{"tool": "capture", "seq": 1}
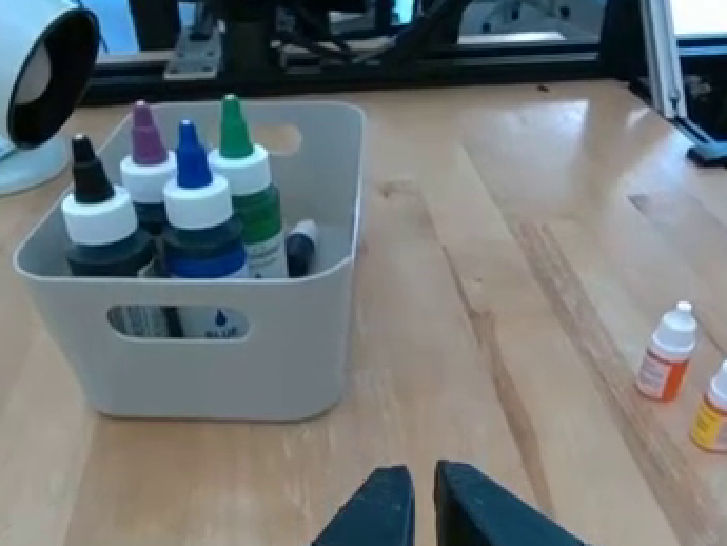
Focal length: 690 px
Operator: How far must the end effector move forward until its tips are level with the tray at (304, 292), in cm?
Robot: 16.7
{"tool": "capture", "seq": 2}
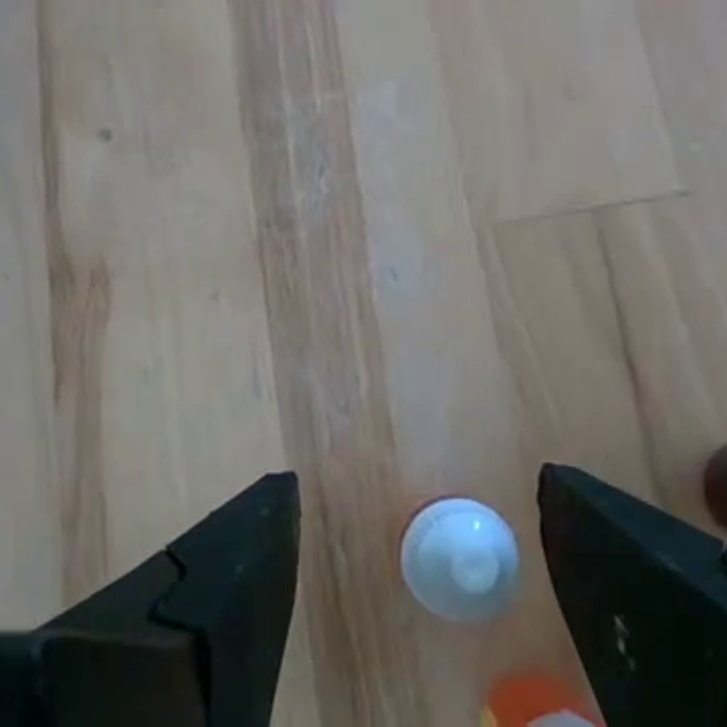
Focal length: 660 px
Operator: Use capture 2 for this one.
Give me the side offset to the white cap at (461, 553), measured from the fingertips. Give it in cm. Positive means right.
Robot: 0.5
